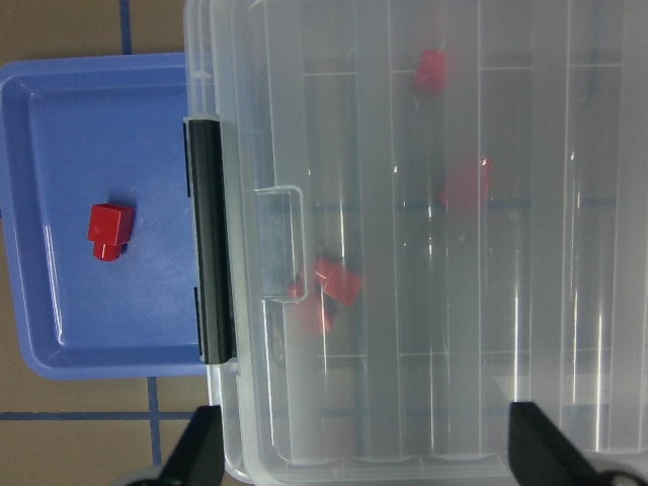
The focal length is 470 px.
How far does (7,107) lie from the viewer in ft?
1.550

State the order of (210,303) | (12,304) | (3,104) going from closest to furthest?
(210,303) → (3,104) → (12,304)

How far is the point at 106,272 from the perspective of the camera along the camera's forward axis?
20.35 inches

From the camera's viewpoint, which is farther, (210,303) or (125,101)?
(125,101)

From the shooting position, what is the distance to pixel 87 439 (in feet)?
1.798

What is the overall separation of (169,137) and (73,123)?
103 mm

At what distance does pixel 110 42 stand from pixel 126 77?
0.047 m

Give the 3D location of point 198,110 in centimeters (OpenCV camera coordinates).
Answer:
(-8.8, -9.3, 32.4)

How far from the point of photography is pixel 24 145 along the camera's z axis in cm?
49.0

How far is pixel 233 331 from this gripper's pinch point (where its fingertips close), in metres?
0.202

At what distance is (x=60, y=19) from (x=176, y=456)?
1.712ft

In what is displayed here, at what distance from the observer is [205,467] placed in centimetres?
12.6

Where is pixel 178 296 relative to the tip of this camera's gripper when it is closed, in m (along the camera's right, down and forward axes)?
(-0.176, -0.001, 0.359)

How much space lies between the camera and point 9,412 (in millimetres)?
545

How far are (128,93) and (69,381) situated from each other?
0.329 meters

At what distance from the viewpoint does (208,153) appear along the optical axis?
12.78 inches

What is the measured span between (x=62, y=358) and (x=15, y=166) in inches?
8.36

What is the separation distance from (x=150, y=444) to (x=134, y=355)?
0.370 ft

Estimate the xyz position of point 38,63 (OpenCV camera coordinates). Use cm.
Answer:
(-28.7, -18.2, 46.7)

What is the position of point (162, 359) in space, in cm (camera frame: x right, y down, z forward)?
(-18.1, 12.7, 51.8)

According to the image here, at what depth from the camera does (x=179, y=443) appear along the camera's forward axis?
122 millimetres

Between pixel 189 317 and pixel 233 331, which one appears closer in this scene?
pixel 233 331

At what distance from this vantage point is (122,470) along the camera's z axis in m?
0.554

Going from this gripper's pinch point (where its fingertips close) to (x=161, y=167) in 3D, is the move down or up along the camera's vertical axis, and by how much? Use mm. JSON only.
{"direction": "up", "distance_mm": 140}

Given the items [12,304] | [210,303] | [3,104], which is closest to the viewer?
[210,303]
